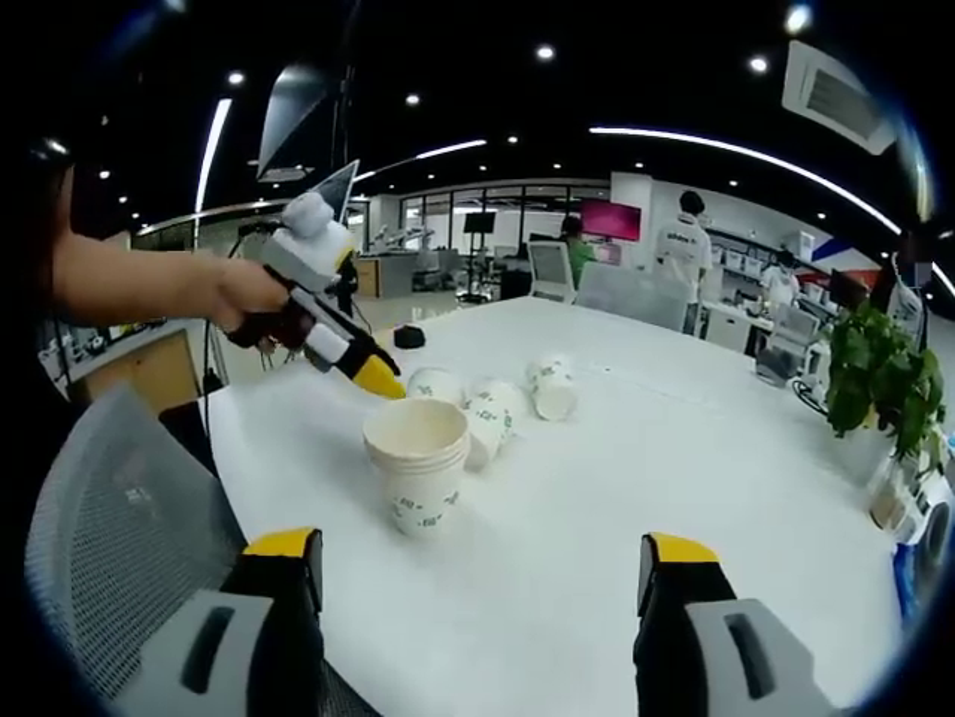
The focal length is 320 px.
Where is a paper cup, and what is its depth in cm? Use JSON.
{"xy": [552, 380], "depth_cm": 39.2}
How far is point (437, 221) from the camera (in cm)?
511.6
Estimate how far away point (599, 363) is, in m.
0.606
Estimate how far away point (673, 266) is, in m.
1.902
